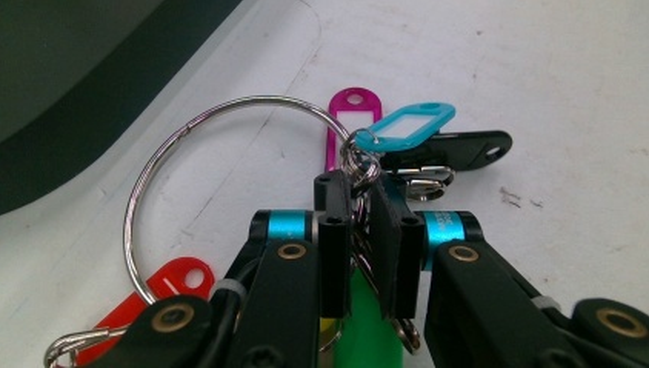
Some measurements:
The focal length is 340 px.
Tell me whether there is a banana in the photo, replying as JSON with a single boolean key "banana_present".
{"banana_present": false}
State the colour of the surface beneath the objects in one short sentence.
The surface is off-white.
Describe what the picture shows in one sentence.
A black gripper with two jaws is closed around a bunch of colourful tags and clips attached to a large metal ring, above a pale surface.
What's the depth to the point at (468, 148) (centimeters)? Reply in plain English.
The camera is separated from the point at (468, 148) by 10.1 cm.
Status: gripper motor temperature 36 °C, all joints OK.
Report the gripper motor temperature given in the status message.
36 °C
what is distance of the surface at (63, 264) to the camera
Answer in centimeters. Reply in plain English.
In camera coordinates, the surface at (63, 264) has a depth of 12.0 cm.
